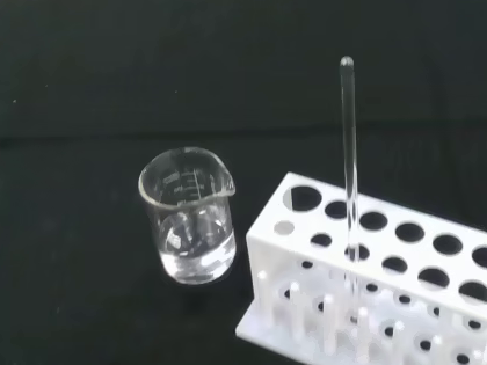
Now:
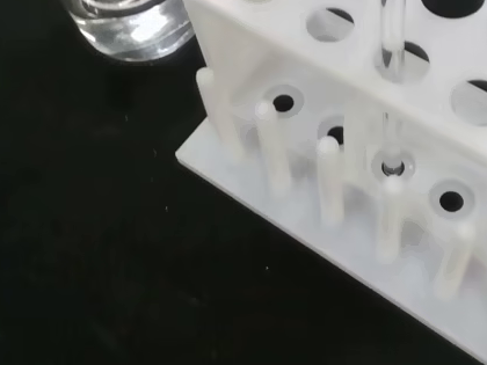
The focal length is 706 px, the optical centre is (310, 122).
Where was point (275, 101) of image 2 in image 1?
[285, 293]
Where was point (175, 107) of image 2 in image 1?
[228, 305]
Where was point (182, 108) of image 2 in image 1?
[232, 305]
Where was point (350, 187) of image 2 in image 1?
[338, 331]
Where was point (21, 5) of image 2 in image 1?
[123, 261]
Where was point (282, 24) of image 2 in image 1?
[298, 243]
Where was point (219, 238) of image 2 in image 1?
out of view
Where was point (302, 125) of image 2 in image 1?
[302, 304]
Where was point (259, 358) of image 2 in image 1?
out of view
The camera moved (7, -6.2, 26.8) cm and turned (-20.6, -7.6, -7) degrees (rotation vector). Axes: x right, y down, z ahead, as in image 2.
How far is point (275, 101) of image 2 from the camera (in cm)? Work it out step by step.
Match in image 1: (285, 293)
Lens distortion: small
Corrected for the turn = (285, 293) rotated by (20.6, 7.6, 7) degrees = (374, 37)
Shift in x = 374 - 275 = 99 px
Pixels from centre = 374 - 310 = 64 px
Depth = (focal length * move right - pixels from centre * move ahead) / shift = (706 * 7 - 64 * 26.8) / 99 = (4942 - 1715.2) / 99 = 3226.8 / 99 = 32.6 cm
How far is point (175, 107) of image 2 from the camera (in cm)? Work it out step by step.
Match in image 1: (228, 305)
Lens distortion: small
Corrected for the turn = (228, 305) rotated by (20.6, 7.6, 7) degrees = (318, 42)
Shift in x = 318 - 175 = 143 px
Pixels from centre = 318 - 310 = 8 px
Depth = (focal length * move right - pixels from centre * move ahead) / shift = (706 * 7 - 8 * 26.8) / 143 = (4942 - 214.4) / 143 = 4727.6 / 143 = 33.1 cm
